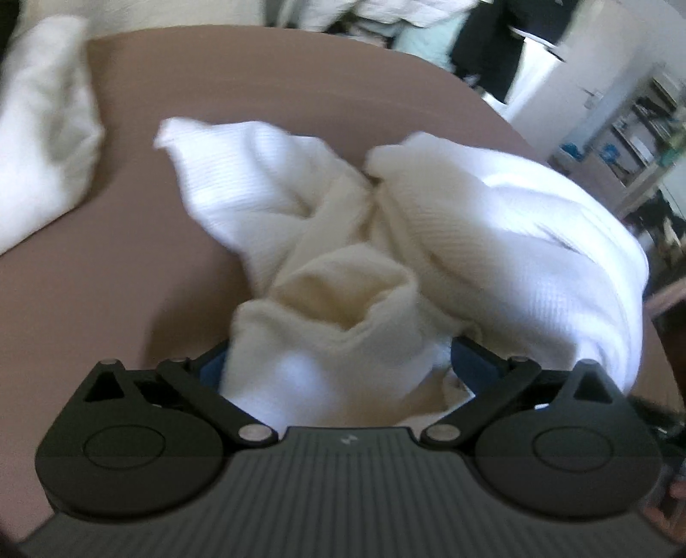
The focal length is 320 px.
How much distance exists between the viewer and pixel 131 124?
0.655 feet

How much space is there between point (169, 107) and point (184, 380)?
0.846ft

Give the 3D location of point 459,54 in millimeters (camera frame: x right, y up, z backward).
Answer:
(392, 788, -858)

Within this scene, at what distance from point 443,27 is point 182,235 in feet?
3.536

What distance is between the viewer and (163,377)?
83 mm

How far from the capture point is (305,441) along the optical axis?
0.197 ft

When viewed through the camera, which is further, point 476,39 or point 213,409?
point 476,39

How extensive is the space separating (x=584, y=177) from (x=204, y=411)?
3.621 m

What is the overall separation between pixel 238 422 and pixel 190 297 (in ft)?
0.376

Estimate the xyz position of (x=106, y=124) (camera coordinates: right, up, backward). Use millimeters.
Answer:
(-202, 132, -189)

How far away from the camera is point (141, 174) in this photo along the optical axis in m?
0.183

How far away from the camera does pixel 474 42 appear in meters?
0.815

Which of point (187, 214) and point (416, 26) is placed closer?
point (187, 214)

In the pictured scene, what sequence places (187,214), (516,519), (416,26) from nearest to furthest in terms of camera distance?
(516,519), (187,214), (416,26)

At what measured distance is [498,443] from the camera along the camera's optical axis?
0.055m

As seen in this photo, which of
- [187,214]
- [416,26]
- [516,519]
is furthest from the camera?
[416,26]

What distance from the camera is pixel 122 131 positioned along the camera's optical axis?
7.57 inches

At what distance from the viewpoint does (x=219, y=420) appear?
6.8cm

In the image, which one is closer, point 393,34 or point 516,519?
point 516,519

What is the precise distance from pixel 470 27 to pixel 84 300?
1199 mm

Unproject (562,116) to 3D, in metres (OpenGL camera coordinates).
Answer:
(2.225, 1.696, -2.426)

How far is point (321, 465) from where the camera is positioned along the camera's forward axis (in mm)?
53

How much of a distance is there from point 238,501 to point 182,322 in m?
0.129
